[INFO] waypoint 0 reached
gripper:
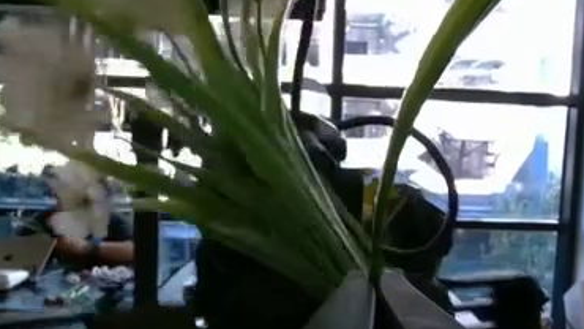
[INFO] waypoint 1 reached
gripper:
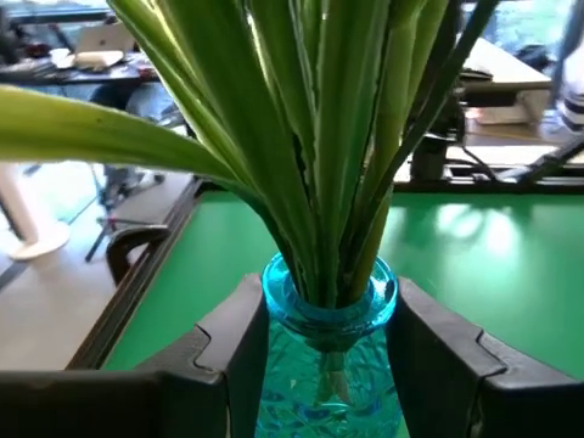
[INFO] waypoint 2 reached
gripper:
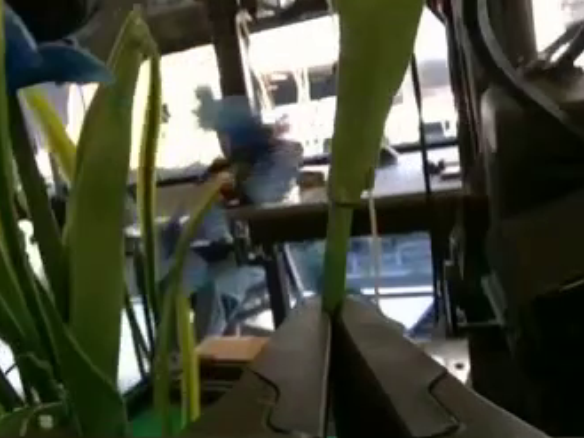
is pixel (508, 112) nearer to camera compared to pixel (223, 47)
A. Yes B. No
A.

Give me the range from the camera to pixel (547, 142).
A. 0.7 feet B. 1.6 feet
A.

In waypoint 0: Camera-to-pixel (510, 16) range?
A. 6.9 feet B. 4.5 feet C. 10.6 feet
C.

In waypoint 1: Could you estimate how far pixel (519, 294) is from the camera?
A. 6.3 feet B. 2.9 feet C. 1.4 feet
C.

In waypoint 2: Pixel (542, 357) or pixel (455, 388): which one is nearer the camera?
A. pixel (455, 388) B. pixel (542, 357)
A.

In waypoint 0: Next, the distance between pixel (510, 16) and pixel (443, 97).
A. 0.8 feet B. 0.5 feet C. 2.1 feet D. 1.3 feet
C.

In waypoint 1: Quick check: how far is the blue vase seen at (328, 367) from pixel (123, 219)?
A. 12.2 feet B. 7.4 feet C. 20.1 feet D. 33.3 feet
B.

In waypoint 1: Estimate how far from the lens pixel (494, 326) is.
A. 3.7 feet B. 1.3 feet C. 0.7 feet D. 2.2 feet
B.

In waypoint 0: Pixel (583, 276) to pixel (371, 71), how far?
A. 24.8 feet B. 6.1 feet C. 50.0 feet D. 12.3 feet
B.

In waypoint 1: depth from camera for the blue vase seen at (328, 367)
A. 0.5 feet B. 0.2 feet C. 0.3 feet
C.

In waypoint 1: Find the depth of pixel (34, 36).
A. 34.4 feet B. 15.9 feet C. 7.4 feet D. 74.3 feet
C.

